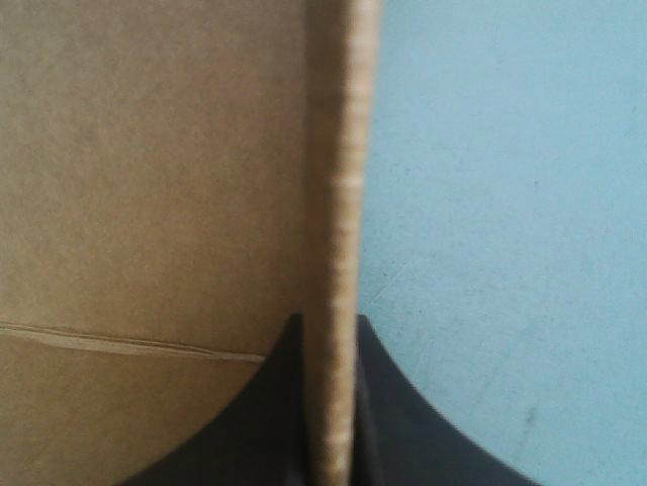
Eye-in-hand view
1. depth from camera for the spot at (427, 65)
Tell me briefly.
Depth: 353 millimeters.
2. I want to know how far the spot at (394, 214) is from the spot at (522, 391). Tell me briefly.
Estimated: 133 millimeters.
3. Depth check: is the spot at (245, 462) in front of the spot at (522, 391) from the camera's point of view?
Yes
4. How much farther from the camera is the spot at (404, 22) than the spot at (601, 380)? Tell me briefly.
by 52 millimeters
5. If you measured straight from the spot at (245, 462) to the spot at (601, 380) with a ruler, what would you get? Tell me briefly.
About 312 millimeters.
